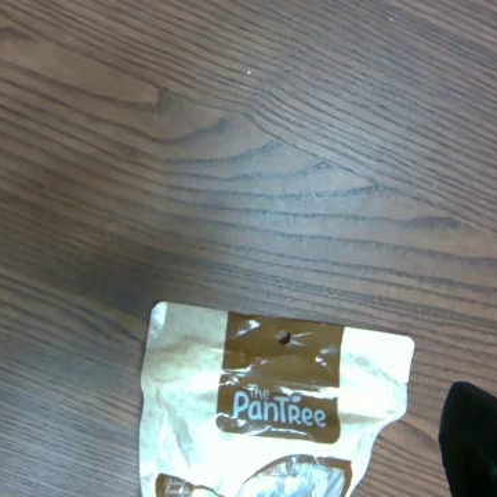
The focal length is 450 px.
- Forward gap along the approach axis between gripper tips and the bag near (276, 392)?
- 5.3 in.
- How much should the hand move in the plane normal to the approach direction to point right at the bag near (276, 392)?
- Right by 1.9 in, down by 4.9 in.
